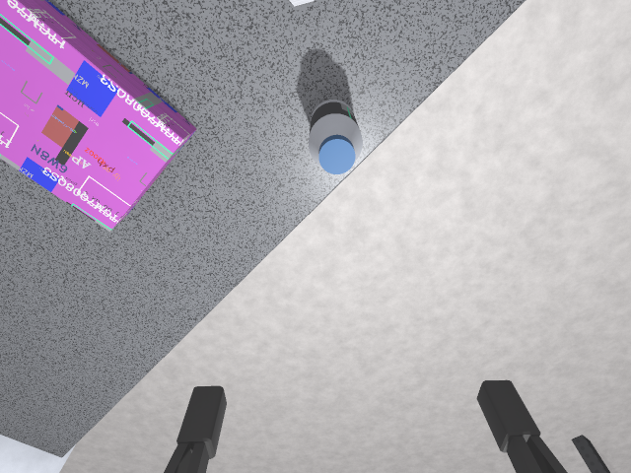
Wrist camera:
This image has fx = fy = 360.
How far from the spot at pixel <623, 33> is the spot at pixel <415, 140>? In inches, please. Use a full sentence.
Between the spot at pixel <415, 140> and the spot at pixel <623, 33>, the distance is 24.4 inches.
Which object has the greater depth, the bottle at <334, 137> or the spot at pixel <584, 427>? Use a full sentence.
Between the bottle at <334, 137> and the spot at pixel <584, 427>, the one lying at greater depth is the spot at pixel <584, 427>.
Could you work out the distance between the spot at pixel <322, 277> and the bottle at <334, 137>? In inches, please. Use a full sentence.
The distance from the spot at pixel <322, 277> to the bottle at <334, 137> is 46.8 inches.
Verify: the spot at pixel <623, 33> has smaller depth from the camera than the box at <79, 114>.
No
